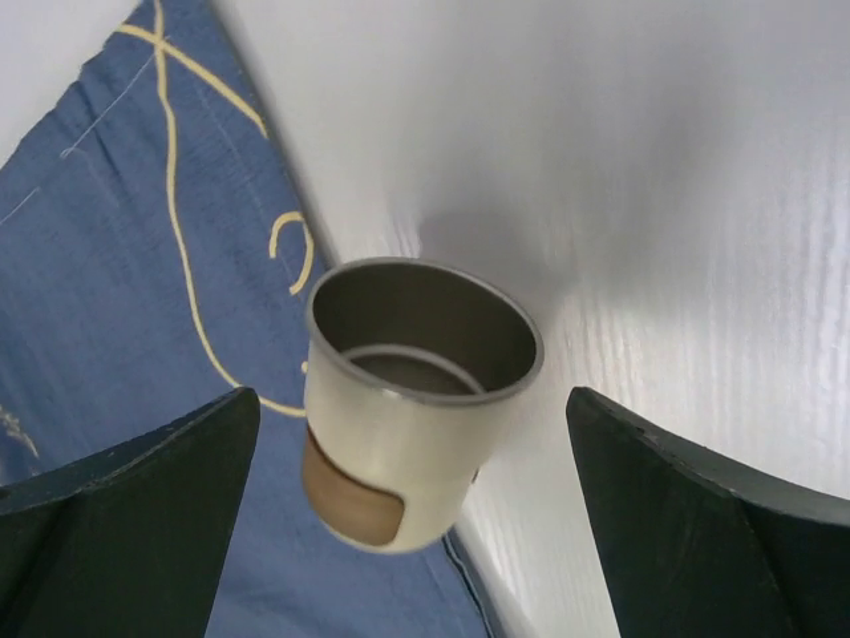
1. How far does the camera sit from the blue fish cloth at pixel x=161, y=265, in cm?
26.9 centimeters
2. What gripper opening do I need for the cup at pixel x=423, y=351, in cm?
5.8 centimeters
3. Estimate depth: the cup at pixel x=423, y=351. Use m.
0.173 meters
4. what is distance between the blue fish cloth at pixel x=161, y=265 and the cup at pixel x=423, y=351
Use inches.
6.8 inches
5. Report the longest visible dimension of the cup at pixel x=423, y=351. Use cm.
9.2 centimeters
